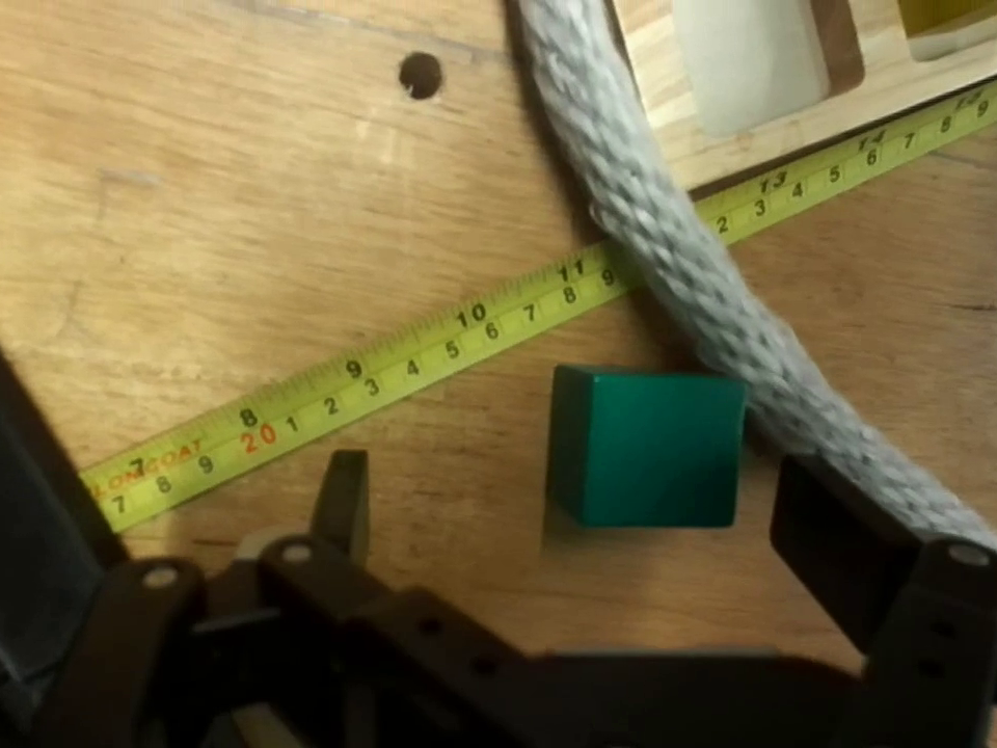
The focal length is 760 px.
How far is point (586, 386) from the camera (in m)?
0.155
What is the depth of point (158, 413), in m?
0.162
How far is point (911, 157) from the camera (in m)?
0.182
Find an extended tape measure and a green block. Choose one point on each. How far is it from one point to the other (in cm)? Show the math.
Extended tape measure: pixel (242, 434), depth ≈ 16.5 cm
Green block: pixel (643, 427), depth ≈ 15.4 cm
Offset in the image plane ≈ 8.4 cm
Depth offset = 16.5 − 15.4 = 1.1 cm
Distance = √(offset in the image plane² + depth offset²) = √(8.4² + 1.1²) = 8.5 cm
